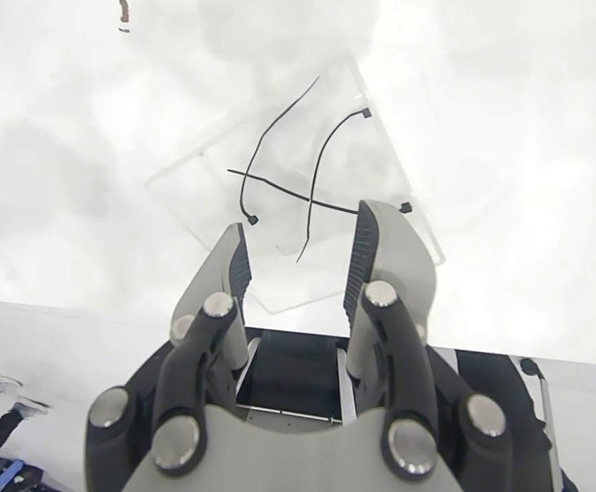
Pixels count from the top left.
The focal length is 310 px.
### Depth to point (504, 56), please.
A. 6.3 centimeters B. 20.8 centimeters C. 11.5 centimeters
C.

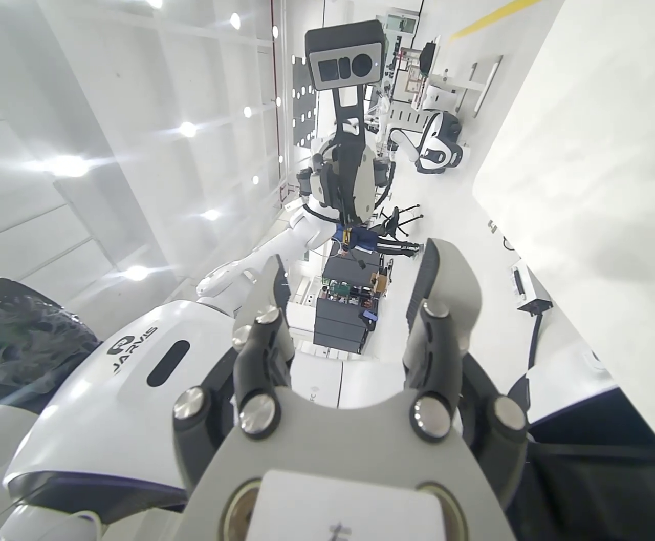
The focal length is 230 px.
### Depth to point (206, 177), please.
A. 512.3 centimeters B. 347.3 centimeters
A.

